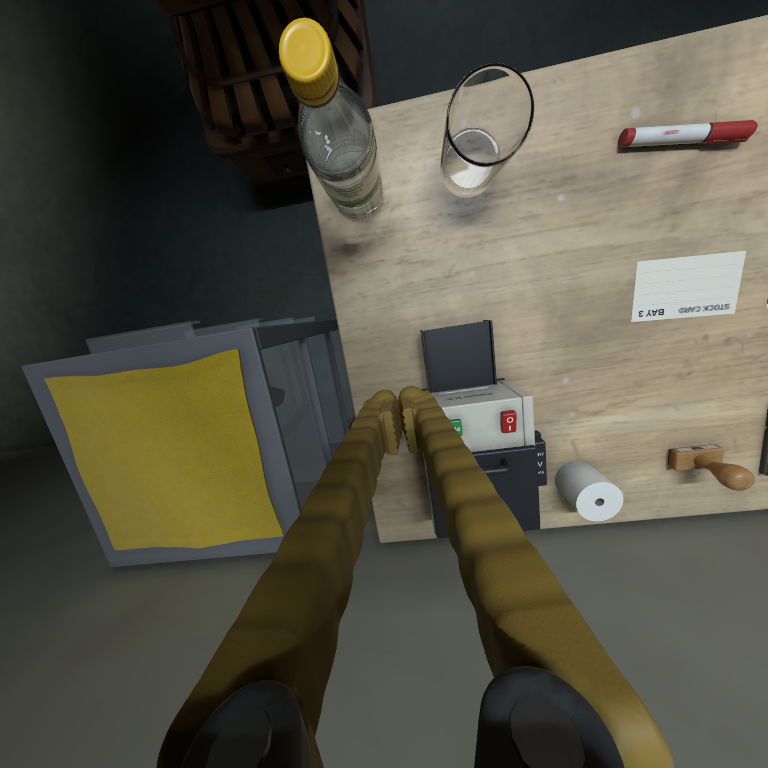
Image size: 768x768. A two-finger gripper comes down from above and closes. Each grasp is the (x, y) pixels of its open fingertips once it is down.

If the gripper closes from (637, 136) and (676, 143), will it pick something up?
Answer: No

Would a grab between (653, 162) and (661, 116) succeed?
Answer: Yes

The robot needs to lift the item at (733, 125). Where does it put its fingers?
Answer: [[676, 156], [683, 120]]

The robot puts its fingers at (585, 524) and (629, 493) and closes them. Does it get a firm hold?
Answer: No

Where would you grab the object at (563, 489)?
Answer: [[562, 506], [609, 470]]

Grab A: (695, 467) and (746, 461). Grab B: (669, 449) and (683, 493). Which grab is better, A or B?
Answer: A

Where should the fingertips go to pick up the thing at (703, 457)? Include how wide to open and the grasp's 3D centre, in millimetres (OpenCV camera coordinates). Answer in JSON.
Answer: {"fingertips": [[714, 491], [731, 446]], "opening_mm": 65, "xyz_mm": [443, 112, 383]}

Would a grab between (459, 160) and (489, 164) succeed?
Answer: No

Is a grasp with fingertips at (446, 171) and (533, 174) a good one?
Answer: No

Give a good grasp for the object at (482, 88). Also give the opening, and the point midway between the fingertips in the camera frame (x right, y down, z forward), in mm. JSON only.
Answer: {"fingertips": [[435, 147], [501, 180]], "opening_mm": 90, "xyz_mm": [103, -269, 357]}

